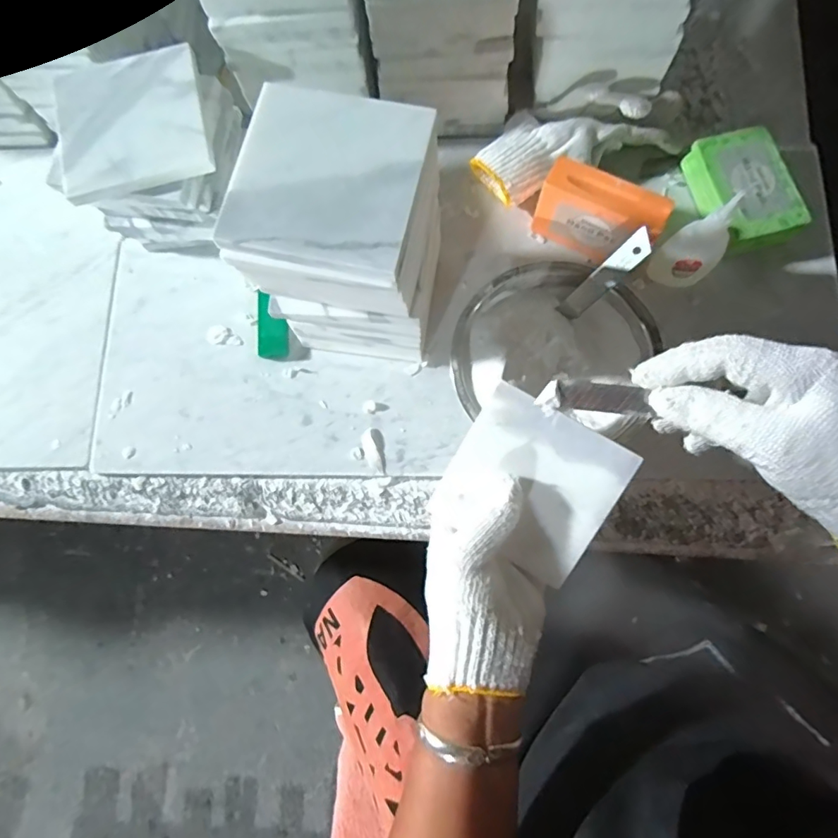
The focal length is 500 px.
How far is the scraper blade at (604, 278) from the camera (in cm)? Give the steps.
Edges: (564, 316), (649, 237)
Physical size ≈ 8.4 cm
Size in pixels = √((649 − 564)² + (316 − 237)²) = 116 px
Distance = focal length × physical size / size in pixels = 500 × 8.4 / 116 = 36.2 cm
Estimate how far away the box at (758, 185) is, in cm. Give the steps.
Edges: (715, 135), (767, 241)
Physical size ≈ 9.7 cm
Size in pixels = √((767 − 715)² + (241 − 135)²) = 118 px
Distance = focal length × physical size / size in pixels = 500 × 9.7 / 118 = 41.1 cm
